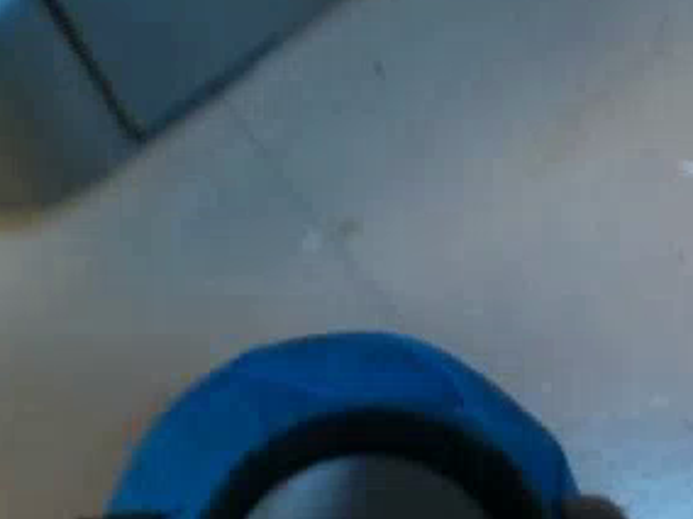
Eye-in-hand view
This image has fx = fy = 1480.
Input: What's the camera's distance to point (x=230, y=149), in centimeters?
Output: 20.1 centimeters
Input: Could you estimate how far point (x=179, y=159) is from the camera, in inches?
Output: 7.9 inches
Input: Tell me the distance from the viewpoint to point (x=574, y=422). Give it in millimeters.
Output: 193 millimeters
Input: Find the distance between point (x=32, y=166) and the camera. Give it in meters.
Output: 0.173 meters
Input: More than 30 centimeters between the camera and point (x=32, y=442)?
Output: no
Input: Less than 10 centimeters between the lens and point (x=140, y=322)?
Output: no
